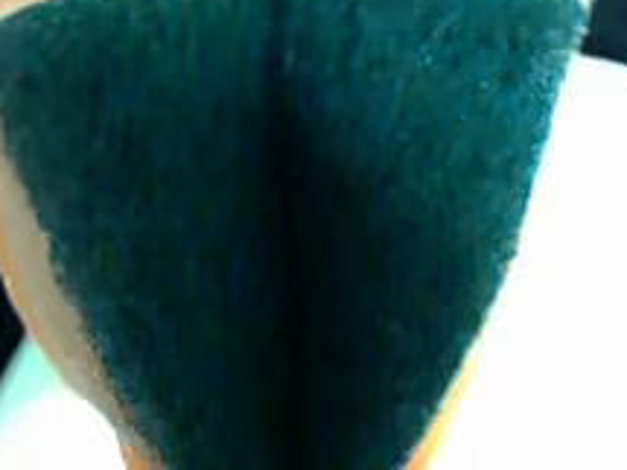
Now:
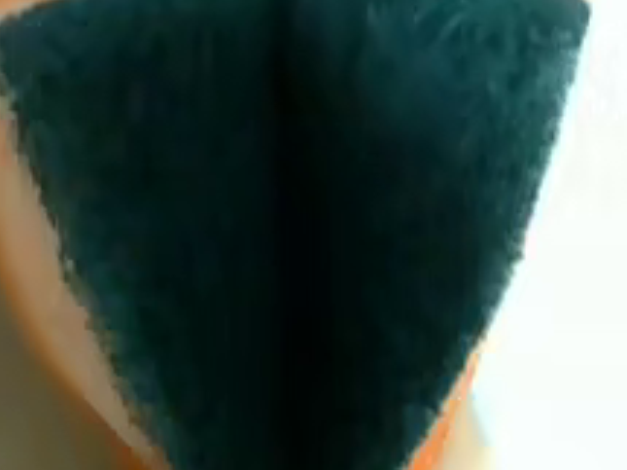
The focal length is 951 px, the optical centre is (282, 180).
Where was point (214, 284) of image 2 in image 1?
moved
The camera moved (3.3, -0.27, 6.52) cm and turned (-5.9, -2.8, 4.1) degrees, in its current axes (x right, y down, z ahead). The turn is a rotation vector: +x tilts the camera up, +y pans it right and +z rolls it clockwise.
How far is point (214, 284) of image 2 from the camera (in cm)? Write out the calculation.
In image 1: it moved, so can't triangulate
Estimated depth: about 8.1 cm
